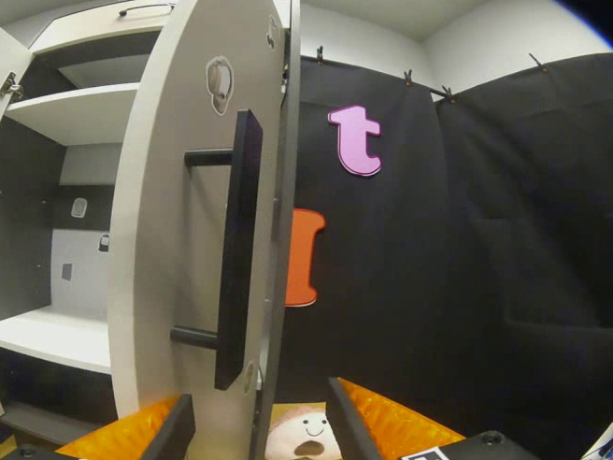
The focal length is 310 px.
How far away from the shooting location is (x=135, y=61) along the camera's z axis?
469mm

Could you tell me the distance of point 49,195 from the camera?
503mm

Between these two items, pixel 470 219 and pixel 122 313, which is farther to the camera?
pixel 470 219

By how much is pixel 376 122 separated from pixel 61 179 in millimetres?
1010

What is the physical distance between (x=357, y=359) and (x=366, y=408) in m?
0.89

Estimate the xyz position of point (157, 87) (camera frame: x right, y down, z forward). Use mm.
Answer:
(-68, -83, 119)

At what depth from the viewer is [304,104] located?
3.139 ft

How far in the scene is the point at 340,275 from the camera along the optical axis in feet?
2.98

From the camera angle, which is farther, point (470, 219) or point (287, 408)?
point (470, 219)

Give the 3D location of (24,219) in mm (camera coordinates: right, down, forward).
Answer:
(-574, -50, 413)

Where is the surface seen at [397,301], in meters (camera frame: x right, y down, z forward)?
(0.313, 0.259, 0.942)

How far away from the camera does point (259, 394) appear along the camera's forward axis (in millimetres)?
348

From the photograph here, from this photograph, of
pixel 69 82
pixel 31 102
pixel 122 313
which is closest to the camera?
pixel 122 313

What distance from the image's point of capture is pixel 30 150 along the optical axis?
402 millimetres

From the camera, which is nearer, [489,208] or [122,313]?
[122,313]

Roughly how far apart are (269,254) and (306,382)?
712 mm

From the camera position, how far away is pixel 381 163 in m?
0.99

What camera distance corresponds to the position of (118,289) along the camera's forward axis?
10.6cm

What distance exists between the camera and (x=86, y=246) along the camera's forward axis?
1.785 feet

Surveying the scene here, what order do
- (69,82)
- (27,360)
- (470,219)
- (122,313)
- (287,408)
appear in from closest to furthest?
(122,313) < (27,360) < (69,82) < (287,408) < (470,219)

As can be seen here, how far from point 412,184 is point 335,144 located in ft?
1.02

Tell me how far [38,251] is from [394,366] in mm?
1139

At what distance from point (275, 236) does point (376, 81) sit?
103.6 cm
